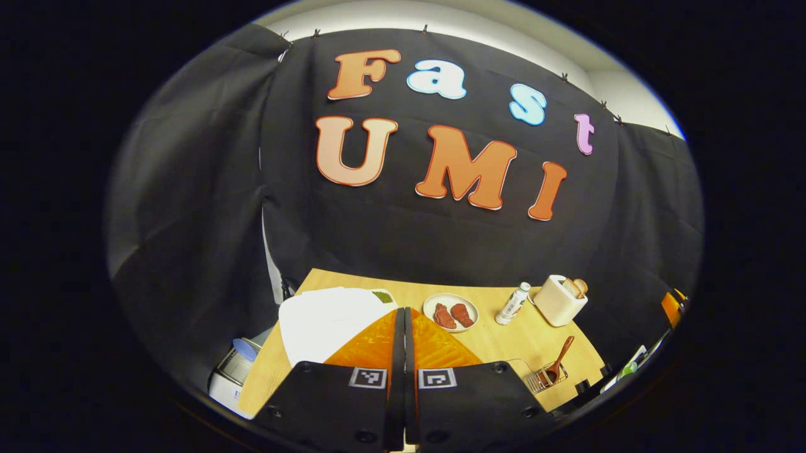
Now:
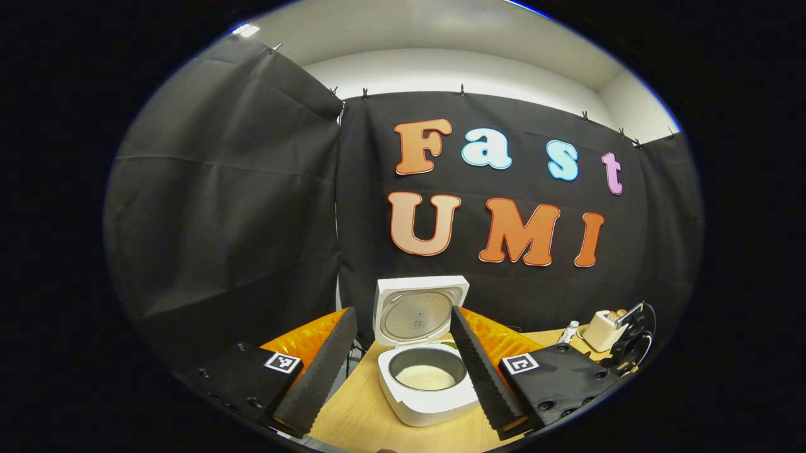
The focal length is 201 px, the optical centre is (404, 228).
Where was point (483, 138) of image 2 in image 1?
[436, 69]
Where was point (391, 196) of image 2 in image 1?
[320, 121]
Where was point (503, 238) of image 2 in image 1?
[445, 171]
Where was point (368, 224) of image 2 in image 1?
[293, 155]
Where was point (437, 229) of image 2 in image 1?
[368, 156]
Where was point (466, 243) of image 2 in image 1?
[402, 174]
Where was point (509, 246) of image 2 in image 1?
[452, 180]
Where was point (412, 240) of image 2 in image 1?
[339, 167]
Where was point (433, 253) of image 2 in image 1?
[363, 182]
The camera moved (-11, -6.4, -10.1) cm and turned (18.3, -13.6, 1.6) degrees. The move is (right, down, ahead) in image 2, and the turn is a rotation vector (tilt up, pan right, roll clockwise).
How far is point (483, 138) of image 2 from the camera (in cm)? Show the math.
Same point in image 1: (436, 69)
Lens distortion: too large to triangulate
Depth ≈ 81.8 cm
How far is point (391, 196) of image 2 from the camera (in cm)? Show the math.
Same point in image 1: (320, 121)
Lens distortion: too large to triangulate
Depth ≈ 93.1 cm
